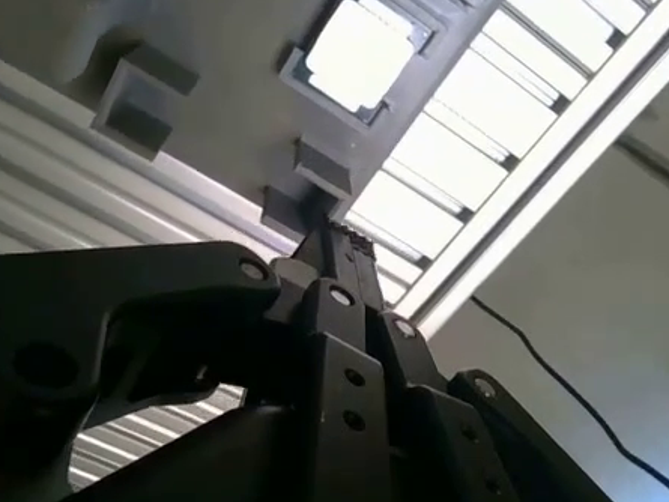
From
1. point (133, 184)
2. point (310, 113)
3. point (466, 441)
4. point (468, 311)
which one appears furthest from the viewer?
point (468, 311)

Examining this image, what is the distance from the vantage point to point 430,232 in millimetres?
365

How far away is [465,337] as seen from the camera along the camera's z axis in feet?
4.769

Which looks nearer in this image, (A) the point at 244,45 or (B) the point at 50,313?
(B) the point at 50,313

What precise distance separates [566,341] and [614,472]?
1.817 ft

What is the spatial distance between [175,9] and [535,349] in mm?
1374

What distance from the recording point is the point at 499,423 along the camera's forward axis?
0.107 metres

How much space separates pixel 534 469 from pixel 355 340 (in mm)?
38

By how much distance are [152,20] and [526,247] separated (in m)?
1.169

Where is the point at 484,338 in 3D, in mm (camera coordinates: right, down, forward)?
(368, 216, 1459)

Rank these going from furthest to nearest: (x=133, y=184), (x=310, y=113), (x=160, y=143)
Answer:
(x=133, y=184), (x=310, y=113), (x=160, y=143)

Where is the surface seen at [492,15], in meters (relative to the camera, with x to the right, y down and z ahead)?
(0.078, -0.116, 0.300)

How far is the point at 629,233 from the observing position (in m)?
1.329

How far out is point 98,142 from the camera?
12.93 inches

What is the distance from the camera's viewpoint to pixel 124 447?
444 millimetres

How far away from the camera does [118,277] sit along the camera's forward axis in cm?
8.9

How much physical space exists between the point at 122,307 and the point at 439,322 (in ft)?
1.078

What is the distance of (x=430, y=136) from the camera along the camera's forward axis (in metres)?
0.336

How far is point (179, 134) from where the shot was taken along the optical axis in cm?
32.3

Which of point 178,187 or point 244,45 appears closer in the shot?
point 244,45

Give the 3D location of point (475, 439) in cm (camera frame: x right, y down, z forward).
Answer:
(2.2, 2.9, 9.1)

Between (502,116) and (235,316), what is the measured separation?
0.266 metres
